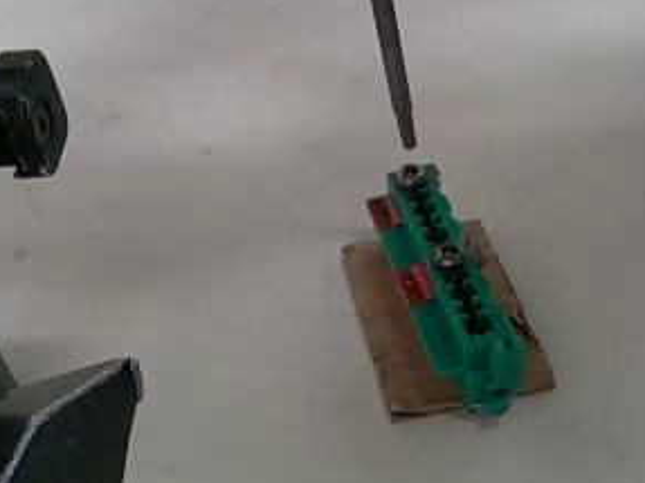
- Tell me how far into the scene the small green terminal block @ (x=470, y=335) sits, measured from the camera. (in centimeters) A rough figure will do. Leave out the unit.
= 14
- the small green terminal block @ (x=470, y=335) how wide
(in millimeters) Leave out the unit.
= 13
